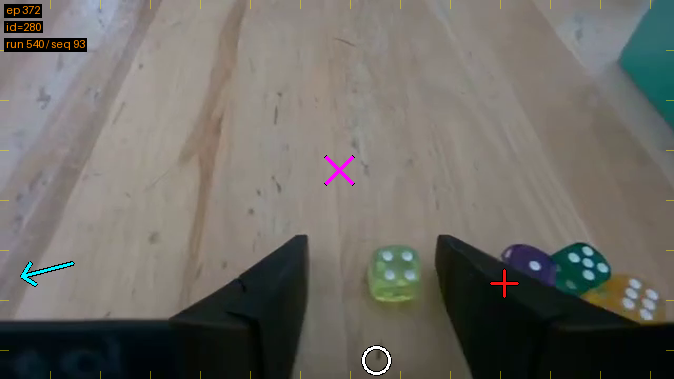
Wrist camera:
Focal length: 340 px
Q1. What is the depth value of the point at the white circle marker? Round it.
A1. Approximately 0.09 m

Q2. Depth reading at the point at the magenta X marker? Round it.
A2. Approximately 0.13 m

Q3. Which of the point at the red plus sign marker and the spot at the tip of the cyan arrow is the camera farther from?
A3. The spot at the tip of the cyan arrow

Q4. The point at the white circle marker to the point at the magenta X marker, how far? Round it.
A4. Approximately 0.07 m

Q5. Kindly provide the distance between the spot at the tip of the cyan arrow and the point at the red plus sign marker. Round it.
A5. Approximately 0.13 m

